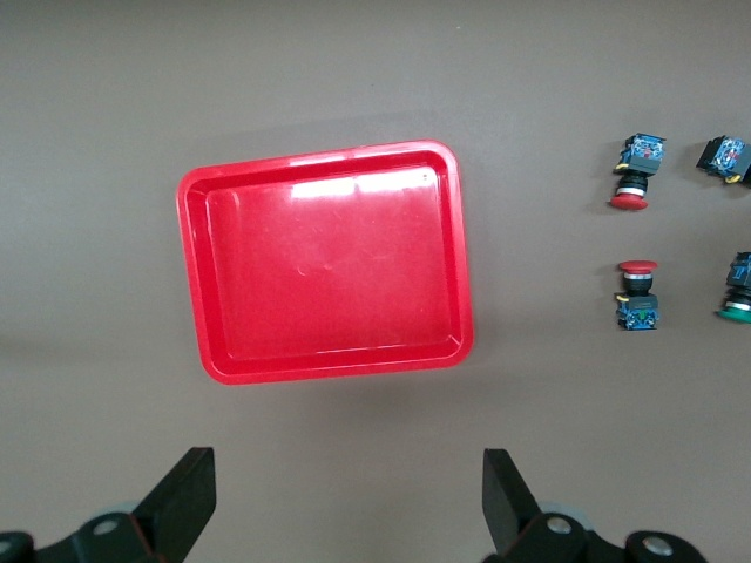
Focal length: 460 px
Does pointing the jaws straight at the red tray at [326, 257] require an upward or a downward shift in the gripper camera image?
Up.
Which way must you shift to be aligned with the red tray: left or right?
Left.
Tool tip moves 40 inches along its heading. Still short of the red tray afterwards?
No.
